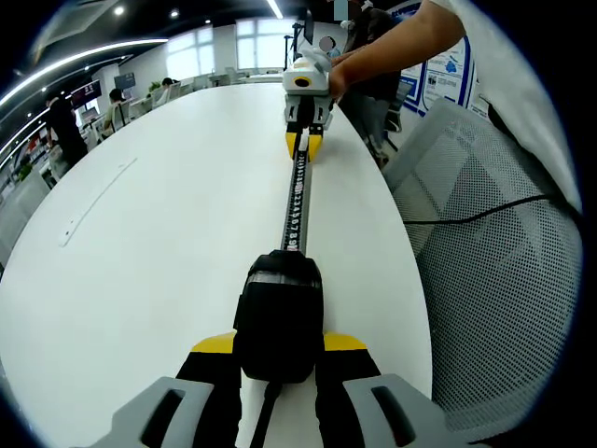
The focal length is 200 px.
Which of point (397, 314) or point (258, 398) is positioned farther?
point (397, 314)

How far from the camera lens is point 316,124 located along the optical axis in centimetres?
30.1

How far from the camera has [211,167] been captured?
0.322m

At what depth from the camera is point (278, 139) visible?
1.320 feet

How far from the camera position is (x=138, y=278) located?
0.580ft

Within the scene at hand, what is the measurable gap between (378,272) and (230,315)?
157mm

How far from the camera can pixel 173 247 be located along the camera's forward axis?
0.682 ft

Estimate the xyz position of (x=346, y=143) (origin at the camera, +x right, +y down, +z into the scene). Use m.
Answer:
(0.137, -0.215, 0.412)

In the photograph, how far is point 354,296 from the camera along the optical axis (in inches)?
7.06

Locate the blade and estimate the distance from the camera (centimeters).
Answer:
(296,201), 25.9 centimeters

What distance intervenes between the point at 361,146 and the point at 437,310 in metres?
0.384

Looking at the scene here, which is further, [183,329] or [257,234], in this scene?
[257,234]

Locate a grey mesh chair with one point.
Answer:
(494, 261)

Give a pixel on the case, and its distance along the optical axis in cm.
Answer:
(277, 315), 8.3 cm

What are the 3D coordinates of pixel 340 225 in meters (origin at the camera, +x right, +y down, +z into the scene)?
(0.064, -0.012, 0.239)

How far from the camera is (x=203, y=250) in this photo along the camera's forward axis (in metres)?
0.208

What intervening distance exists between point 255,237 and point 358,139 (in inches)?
15.48

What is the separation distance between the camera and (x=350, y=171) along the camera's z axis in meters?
0.326

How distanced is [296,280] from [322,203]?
0.191 metres

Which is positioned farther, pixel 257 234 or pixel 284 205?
pixel 284 205
